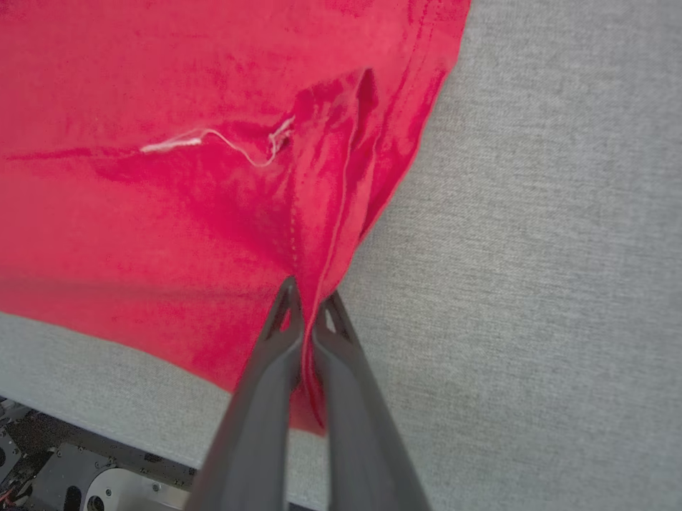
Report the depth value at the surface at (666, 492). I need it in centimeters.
Approximately 14.7 cm.
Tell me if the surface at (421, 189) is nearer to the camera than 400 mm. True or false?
True.
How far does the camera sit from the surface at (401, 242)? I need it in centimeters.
Approximately 15.3 cm.
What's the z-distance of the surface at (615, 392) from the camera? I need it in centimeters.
Approximately 14.7 cm.
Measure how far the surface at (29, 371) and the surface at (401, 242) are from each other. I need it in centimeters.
Approximately 21.4 cm.
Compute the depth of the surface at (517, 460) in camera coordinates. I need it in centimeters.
Approximately 15.0 cm.
